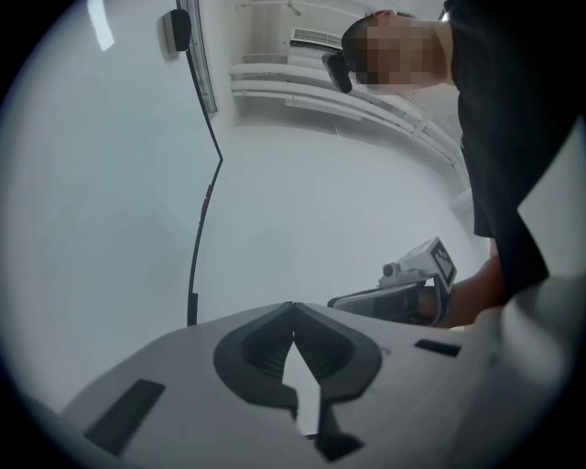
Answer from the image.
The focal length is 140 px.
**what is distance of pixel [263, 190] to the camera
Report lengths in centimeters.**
95.8 centimeters.

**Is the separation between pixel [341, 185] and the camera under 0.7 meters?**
No.

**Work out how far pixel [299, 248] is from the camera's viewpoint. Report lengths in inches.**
32.8 inches.

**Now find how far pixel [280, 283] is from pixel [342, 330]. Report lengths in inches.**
29.1 inches.

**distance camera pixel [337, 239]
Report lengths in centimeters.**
87.1 centimeters.

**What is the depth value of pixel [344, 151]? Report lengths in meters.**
1.180 meters.

